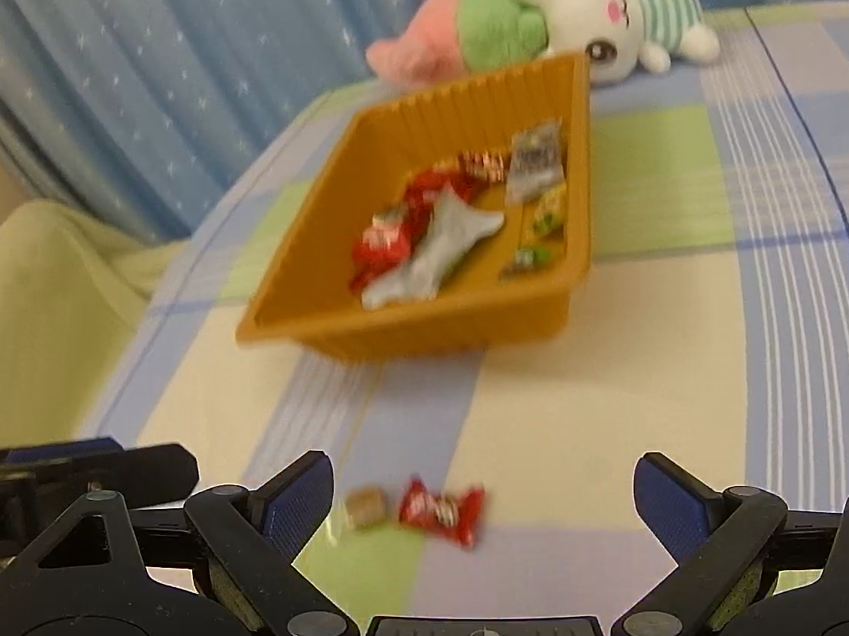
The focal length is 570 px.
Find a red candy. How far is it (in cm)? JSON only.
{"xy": [453, 517], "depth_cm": 25.7}
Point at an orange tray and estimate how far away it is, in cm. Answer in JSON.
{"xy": [304, 300], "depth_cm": 37.2}
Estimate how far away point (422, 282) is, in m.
0.37
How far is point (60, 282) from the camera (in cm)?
107.8
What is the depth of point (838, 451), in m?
0.22
